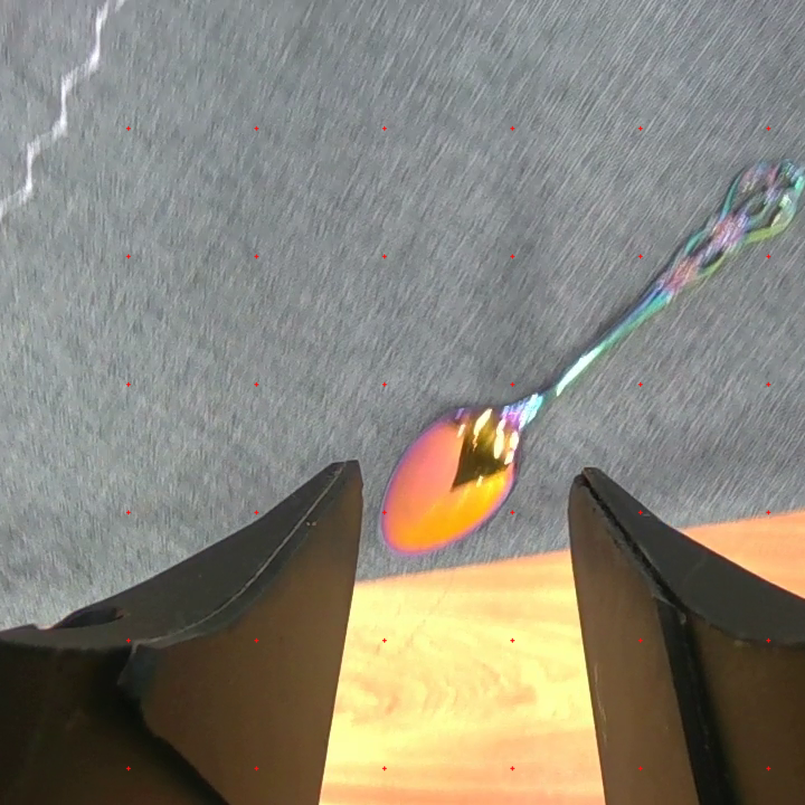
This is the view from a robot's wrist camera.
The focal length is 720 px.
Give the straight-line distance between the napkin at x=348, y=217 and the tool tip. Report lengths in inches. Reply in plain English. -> The straight-line distance between the gripper tips and the napkin at x=348, y=217 is 4.1 inches.
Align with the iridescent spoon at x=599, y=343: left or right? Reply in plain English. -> The iridescent spoon at x=599, y=343 lies to the gripper's right.
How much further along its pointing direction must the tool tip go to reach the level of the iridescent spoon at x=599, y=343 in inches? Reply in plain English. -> To be level with the iridescent spoon at x=599, y=343, the gripper must still advance 2.9 inches.
